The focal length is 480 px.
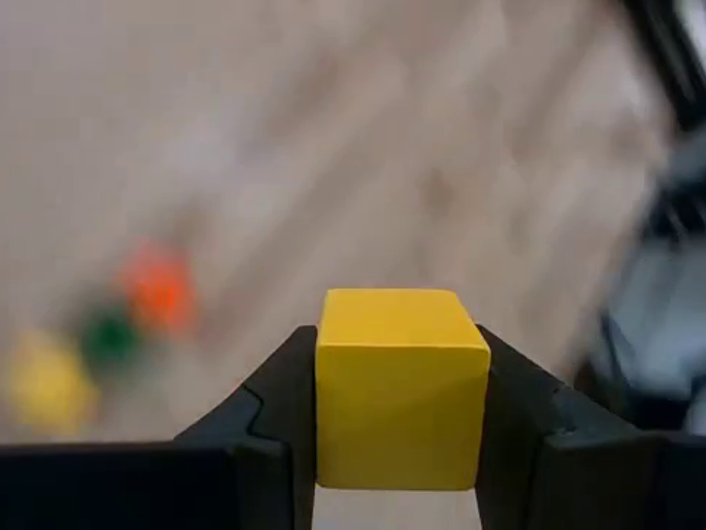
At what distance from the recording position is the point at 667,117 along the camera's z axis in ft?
2.106

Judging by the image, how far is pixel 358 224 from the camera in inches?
14.57

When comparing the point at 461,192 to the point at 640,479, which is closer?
the point at 640,479

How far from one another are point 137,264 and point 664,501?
0.288 meters

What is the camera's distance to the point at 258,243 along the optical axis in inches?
12.83

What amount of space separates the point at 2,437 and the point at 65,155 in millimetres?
157

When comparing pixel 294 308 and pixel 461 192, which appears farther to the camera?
pixel 461 192

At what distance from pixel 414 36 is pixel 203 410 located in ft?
1.115

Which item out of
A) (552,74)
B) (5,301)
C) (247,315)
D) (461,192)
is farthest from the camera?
(552,74)

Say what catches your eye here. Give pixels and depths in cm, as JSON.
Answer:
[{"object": "yellow block", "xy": [400, 386], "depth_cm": 8.0}]

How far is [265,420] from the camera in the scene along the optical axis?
63 mm

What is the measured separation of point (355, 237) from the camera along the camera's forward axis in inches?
14.52

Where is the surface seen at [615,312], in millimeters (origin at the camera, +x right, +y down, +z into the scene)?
(305, 56, 557)

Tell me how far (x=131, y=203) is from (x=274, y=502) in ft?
0.866

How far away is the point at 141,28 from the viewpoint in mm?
290

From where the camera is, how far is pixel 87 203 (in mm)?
271

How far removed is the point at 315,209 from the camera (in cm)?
35.0

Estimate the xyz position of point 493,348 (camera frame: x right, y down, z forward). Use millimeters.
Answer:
(27, 16, 92)
